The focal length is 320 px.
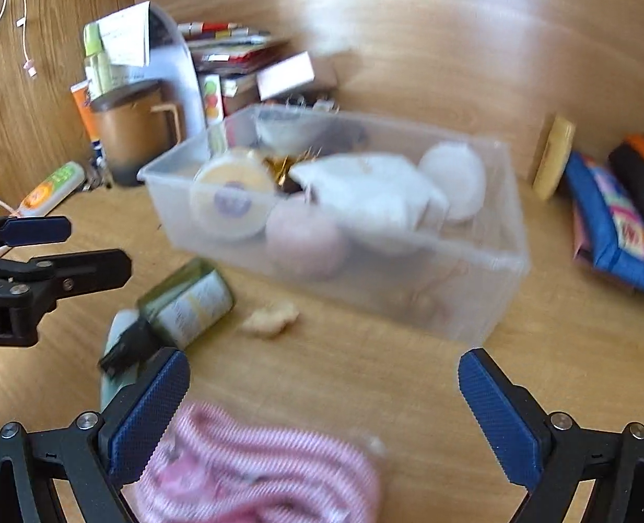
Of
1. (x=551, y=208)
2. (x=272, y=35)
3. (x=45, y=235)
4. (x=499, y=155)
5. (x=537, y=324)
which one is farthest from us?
(x=272, y=35)

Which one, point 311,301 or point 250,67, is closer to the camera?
point 311,301

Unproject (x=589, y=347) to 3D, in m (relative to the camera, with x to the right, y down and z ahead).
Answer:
(0.201, 0.064, 0.174)

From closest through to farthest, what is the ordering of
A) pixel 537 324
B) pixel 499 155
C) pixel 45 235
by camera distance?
pixel 45 235, pixel 537 324, pixel 499 155

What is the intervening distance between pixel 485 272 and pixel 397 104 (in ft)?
0.980

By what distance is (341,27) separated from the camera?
1.046ft

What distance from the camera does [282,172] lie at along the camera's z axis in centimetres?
23.9

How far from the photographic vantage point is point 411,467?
0.134 meters

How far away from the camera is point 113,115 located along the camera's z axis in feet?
0.878

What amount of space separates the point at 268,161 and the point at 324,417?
0.189 m

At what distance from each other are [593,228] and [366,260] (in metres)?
0.213

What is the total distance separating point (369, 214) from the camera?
172 mm

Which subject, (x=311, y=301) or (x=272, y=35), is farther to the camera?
(x=272, y=35)

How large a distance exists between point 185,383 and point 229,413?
7.0cm

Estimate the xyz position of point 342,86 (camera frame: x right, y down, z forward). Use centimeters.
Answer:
(2.7, -22.4, 37.0)

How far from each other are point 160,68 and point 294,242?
0.980 ft

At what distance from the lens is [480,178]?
0.774 ft

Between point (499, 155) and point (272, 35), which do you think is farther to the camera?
point (272, 35)

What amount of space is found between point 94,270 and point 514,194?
9.04 inches

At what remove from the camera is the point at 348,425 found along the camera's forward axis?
15.3cm

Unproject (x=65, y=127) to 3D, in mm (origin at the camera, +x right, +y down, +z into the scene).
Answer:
(-381, -200, 335)

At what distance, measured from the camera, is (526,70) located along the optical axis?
267 mm

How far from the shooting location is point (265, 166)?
9.10 inches
